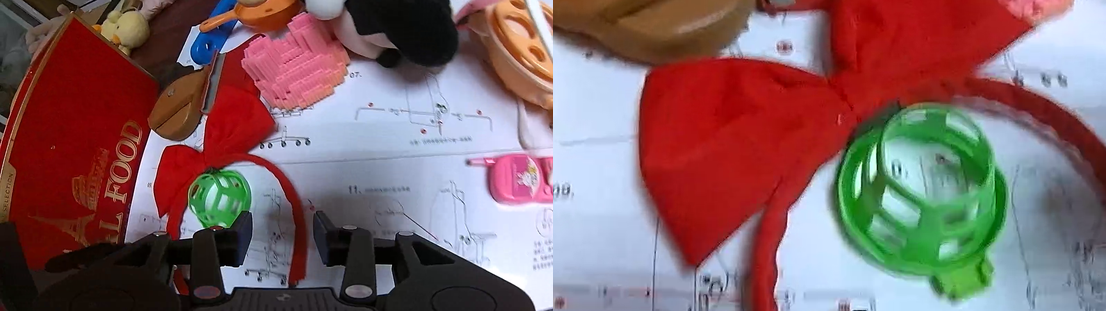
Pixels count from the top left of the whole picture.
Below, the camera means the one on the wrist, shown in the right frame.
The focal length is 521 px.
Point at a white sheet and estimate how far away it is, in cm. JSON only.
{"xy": [607, 175], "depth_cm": 20.2}
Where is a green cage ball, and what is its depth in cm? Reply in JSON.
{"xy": [922, 194], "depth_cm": 19.3}
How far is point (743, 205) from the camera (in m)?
0.181
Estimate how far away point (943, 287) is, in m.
0.174
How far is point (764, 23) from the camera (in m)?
0.238
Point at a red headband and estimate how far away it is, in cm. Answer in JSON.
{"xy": [1085, 155], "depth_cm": 19.4}
